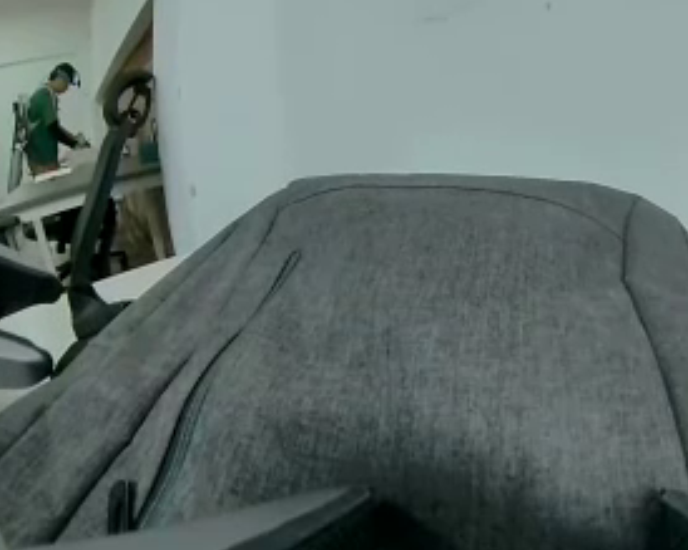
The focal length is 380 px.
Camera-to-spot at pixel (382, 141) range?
62.7 cm
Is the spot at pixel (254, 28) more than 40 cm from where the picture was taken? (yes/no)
Yes
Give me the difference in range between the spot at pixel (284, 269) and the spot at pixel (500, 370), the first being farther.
7.6 cm
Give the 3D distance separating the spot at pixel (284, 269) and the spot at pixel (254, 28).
91.8 cm
